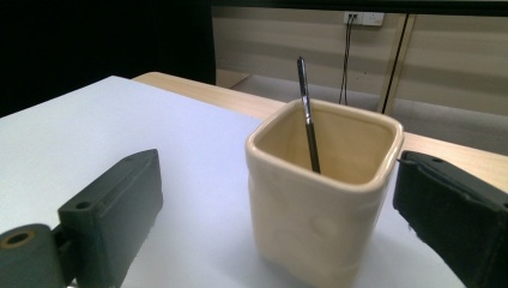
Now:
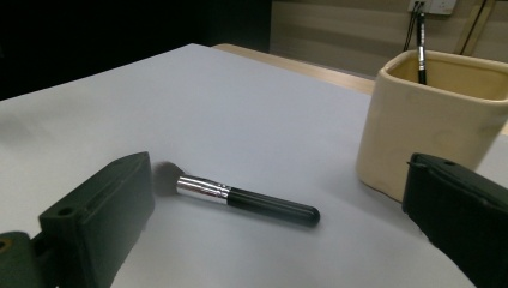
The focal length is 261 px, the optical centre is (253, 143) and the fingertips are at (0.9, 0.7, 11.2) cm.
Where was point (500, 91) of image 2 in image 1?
[386, 148]
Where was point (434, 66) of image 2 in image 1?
[322, 117]
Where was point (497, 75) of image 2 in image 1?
[380, 129]
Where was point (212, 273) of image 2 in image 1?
out of view
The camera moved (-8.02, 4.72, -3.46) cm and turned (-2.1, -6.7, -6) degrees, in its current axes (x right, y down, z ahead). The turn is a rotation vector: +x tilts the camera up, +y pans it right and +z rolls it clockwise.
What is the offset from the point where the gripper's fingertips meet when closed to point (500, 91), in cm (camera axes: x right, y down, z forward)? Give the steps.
Same point in image 1: (386, 148)
Lens distortion: small
With the camera's turn undone = (386, 148) rotated by (2.1, 6.7, 6) degrees = (426, 155)
Shift in x = 426 − 500 = -74 px
Pixels from centre = 426 − 253 = 173 px
Depth = (focal length × move right − pixels from centre × move ahead) ÷ shift = (261 × (-8.02) − 173 × (-3.46)) ÷ (-74) = (-2093.22 − (-598.58)) ÷ (-74) = -1494.64 ÷ (-74) = 20.2 cm
Right of the camera ≈ 19.3 cm
Down from the camera ≈ -4.0 cm
From the fingertips = (right, down, depth) − fingertips = (19.3, -4.0, 20.2) − (0.9, 0.7, 11.2) = (18.4, -4.7, 9.0) cm
Between the fingers? no
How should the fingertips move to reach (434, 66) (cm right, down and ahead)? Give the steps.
Same point in image 1: (322, 117)
Lens distortion: small
With the camera's turn undone = (322, 117) rotated by (2.1, 6.7, 6) degrees = (359, 115)
Shift in x = 359 − 434 = -75 px
Pixels from centre = 359 − 253 = 106 px
Depth = (focal length × move right − pixels from centre × move ahead) ÷ shift = (261 × (-8.02) − 106 × (-3.46)) ÷ (-75) = (-2093.22 − (-366.76)) ÷ (-75) = -1726.46 ÷ (-75) = 23.0 cm
Right of the camera = (x − centre x) × depth ÷ focal length = (434 − 253) × 23.0 ÷ 261 = 16.0 cm
Down from the camera = (y − centre y) × depth ÷ focal length = (66 − 143) × 23.0 ÷ 261 = -6.8 cm
From the fingertips = (right, down, depth) − fingertips = (16.0, -6.8, 23.0) − (0.9, 0.7, 11.2) = (15.1, -7.5, 11.8) cm
Between the fingers? no
